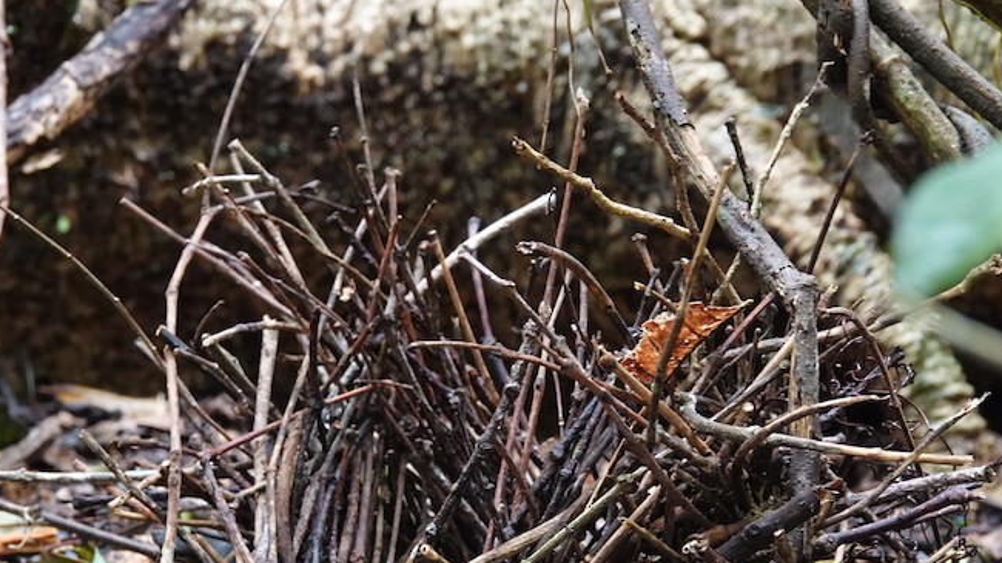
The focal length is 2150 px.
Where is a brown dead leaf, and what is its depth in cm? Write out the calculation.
Pixel: (677, 338)
Opposite edges: (622, 367), (737, 306)
Size in the image = √((737 - 622)² + (367 - 306)²) = 130 px
Real size ≈ 7.2 cm
Depth = focal length × real size / size in the image = 2150 × 7.2 / 130 = 119.1 cm
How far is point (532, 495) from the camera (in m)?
1.254
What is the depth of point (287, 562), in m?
1.379
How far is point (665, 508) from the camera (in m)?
1.207
